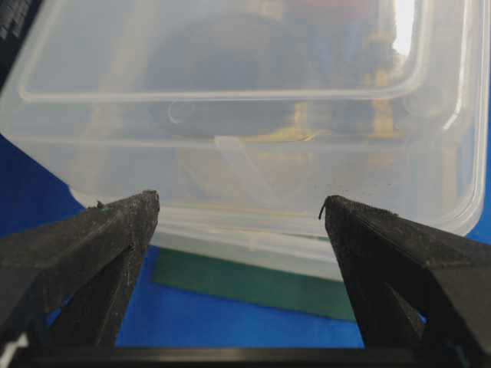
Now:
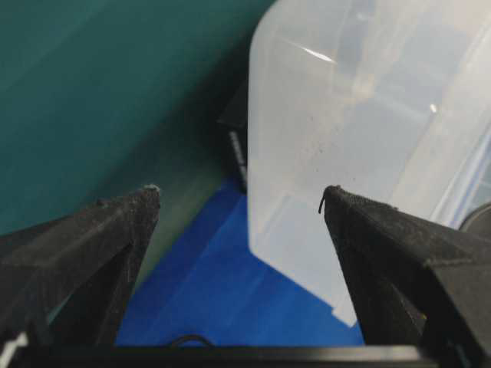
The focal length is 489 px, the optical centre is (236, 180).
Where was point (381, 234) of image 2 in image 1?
on the gripper
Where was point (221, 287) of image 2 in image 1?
out of view
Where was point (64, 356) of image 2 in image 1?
on the gripper
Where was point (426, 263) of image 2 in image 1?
on the gripper
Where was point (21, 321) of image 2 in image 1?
on the gripper
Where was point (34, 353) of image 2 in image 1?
on the gripper
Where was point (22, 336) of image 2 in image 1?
on the gripper
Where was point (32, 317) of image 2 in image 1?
on the gripper
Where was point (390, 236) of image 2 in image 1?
on the gripper
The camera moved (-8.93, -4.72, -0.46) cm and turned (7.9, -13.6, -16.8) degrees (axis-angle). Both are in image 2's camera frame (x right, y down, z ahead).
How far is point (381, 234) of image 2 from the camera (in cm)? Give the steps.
In image 1: it moves with the camera, so can't triangulate
Depth by eye: about 11.4 cm
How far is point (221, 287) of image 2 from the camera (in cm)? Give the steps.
In image 1: out of view, so can't triangulate
Depth by eye: about 35.8 cm
